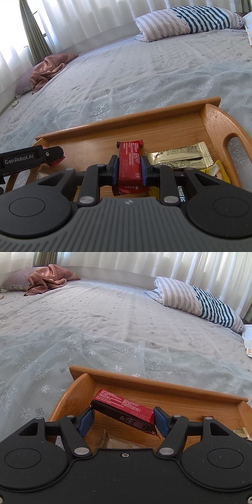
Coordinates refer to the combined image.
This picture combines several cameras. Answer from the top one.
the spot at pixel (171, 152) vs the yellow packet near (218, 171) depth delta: 4.4cm
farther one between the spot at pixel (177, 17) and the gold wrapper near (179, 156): the spot at pixel (177, 17)
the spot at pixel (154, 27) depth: 76.3cm
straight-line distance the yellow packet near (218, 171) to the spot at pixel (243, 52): 56.0cm
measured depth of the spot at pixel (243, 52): 37.1cm
